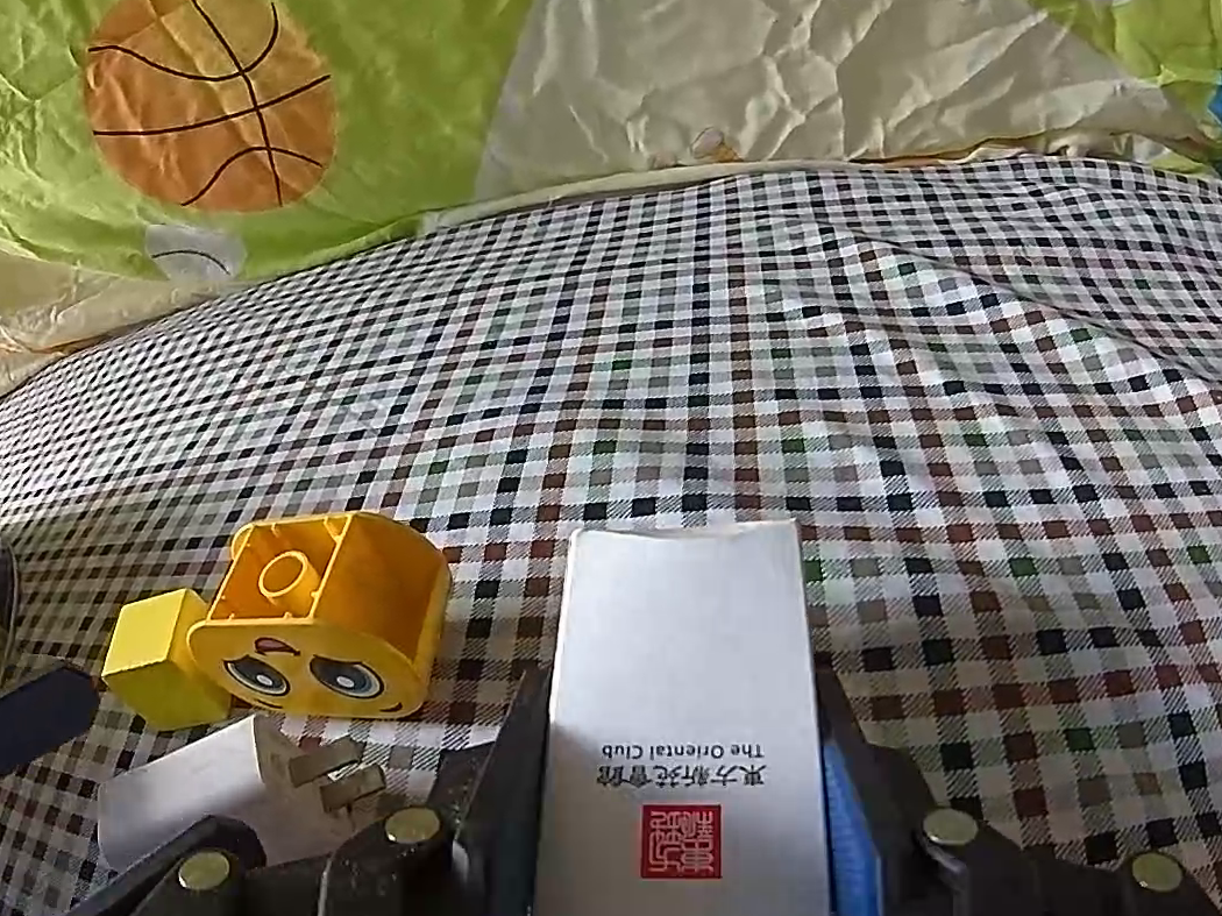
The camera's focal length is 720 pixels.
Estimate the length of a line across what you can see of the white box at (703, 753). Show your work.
Physical size ≈ 3.9 cm
Edge pixels: (548, 753), (819, 753)
Size in the image = 819 - 548 = 271 px
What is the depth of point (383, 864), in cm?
6.9
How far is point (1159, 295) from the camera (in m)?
0.233
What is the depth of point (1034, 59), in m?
0.290
